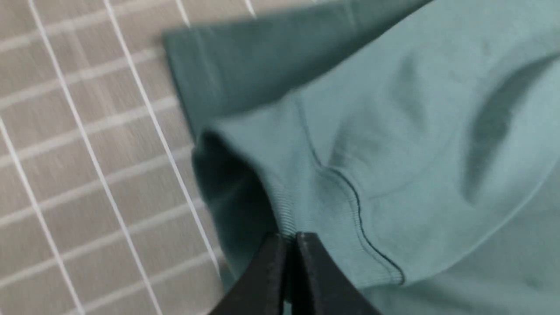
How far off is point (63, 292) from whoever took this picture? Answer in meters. Maybe 0.271 m.
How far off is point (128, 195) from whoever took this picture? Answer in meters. Maybe 0.280 m.
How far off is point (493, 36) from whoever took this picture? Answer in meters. Maybe 0.304 m.
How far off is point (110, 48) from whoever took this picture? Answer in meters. Maybe 0.287 m.
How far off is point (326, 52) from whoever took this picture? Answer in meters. Maybe 0.304 m.
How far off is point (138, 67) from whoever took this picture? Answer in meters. Maybe 0.288 m.
